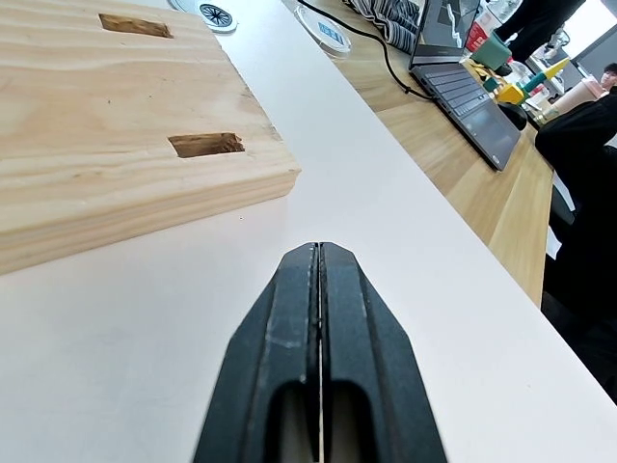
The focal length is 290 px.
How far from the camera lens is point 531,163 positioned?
2.431 ft

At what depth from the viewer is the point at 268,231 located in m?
0.191

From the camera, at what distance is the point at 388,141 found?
1.107 feet

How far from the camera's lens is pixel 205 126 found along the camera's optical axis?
0.542 ft

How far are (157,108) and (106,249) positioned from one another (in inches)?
3.04

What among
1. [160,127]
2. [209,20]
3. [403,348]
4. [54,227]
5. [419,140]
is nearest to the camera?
[403,348]

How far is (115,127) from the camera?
0.137 meters

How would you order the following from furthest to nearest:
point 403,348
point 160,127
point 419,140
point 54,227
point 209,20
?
point 419,140, point 209,20, point 160,127, point 54,227, point 403,348

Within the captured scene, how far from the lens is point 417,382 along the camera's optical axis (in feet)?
0.186

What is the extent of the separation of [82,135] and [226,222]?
0.253 feet

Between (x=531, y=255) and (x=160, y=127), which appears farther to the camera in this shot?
(x=531, y=255)

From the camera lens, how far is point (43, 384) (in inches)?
4.14

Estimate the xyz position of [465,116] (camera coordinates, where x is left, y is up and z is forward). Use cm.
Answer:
(-27.9, 23.1, 55.2)

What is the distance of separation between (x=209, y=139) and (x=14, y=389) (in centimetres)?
13.4

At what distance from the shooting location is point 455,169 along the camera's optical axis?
43.4 cm

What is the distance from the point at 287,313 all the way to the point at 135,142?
12.5 centimetres

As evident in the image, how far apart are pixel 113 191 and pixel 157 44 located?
0.115 m

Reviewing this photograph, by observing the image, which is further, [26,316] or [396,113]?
[396,113]

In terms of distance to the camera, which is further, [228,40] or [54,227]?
[228,40]

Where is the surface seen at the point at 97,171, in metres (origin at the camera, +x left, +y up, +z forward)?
(0.092, 0.028, 0.123)

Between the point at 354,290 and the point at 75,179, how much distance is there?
121mm

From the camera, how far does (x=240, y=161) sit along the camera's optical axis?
166 millimetres

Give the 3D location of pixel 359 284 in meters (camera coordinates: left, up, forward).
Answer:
(-0.010, -0.011, 0.071)
